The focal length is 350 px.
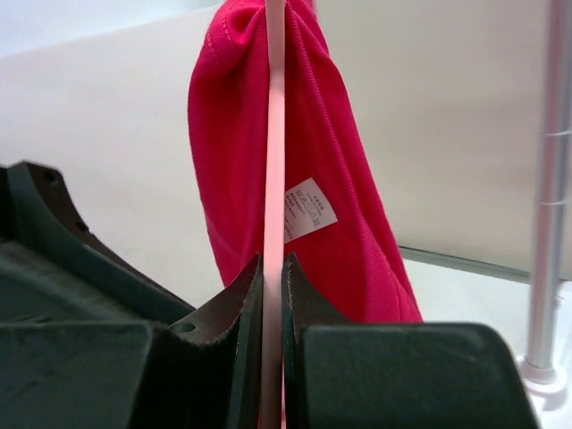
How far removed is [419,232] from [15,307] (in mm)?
709

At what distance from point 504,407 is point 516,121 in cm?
60.6

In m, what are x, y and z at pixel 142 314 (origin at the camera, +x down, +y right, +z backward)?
(0.040, -0.060, -0.144)

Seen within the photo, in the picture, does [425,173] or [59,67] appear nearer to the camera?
[59,67]

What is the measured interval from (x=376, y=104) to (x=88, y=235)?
0.606m

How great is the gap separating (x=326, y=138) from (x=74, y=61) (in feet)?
1.862

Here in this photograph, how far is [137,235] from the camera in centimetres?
64.5

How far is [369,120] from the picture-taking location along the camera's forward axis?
2.263ft

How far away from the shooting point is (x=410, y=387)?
0.098 feet

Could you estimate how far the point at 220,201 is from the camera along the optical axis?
6.79 inches

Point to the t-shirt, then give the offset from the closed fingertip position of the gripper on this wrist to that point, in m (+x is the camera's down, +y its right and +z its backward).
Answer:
(331, 152), offset (-0.048, 0.024, -0.006)

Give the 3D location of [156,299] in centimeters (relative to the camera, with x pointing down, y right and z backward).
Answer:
(3.4, -5.4, -14.4)

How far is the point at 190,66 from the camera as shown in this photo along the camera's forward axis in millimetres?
665

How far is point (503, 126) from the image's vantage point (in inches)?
20.94

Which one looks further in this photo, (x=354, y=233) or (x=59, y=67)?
(x=59, y=67)

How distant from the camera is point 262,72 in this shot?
0.144m

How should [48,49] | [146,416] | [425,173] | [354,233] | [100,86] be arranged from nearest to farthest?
1. [146,416]
2. [354,233]
3. [48,49]
4. [100,86]
5. [425,173]

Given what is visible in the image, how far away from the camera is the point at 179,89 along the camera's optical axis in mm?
655
